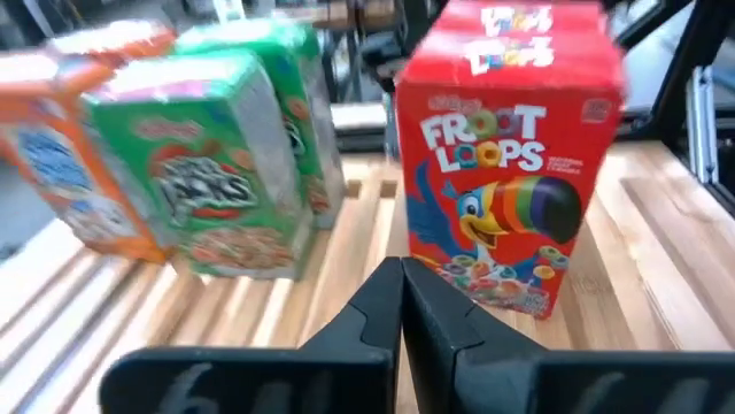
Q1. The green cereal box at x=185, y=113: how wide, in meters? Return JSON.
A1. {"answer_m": 0.077}

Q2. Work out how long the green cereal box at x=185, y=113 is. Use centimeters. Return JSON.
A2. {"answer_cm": 12.5}

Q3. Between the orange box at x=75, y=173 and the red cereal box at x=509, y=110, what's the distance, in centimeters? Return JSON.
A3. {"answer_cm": 23.0}

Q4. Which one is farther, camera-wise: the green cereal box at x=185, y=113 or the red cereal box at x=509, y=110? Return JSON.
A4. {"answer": "green cereal box"}

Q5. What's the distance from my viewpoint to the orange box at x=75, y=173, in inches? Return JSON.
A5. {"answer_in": 8.2}

